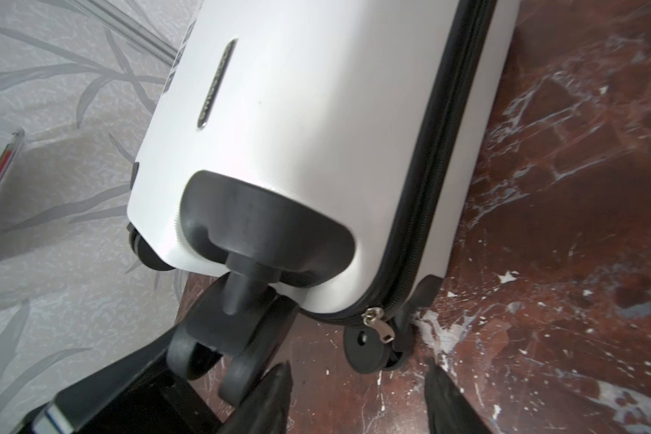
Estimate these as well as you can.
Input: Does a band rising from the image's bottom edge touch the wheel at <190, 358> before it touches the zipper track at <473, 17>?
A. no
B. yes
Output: B
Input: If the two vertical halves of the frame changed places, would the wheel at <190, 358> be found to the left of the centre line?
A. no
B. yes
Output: A
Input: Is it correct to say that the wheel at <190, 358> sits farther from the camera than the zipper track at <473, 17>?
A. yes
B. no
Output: B
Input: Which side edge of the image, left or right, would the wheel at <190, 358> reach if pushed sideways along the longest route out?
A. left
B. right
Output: B
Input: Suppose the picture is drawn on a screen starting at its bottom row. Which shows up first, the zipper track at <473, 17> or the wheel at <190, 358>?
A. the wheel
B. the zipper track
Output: A
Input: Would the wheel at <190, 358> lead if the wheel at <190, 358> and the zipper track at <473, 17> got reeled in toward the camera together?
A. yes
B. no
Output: A
